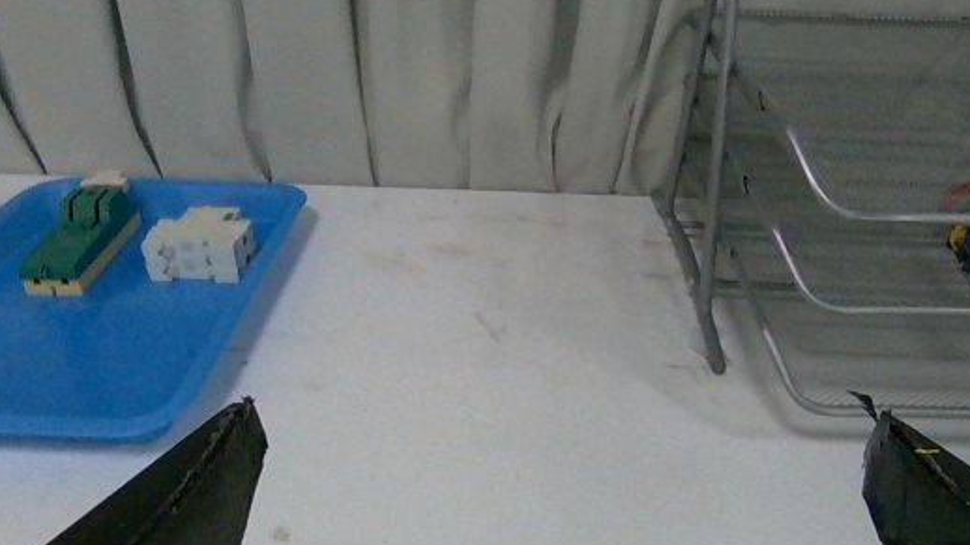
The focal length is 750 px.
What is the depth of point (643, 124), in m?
0.698
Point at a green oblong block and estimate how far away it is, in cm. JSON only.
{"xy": [79, 244], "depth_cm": 58.6}
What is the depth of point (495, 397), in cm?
49.4
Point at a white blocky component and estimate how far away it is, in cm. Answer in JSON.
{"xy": [199, 248], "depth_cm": 57.6}
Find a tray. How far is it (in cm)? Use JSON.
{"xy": [0, 353], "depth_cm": 52.4}
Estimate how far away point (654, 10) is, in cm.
64.0
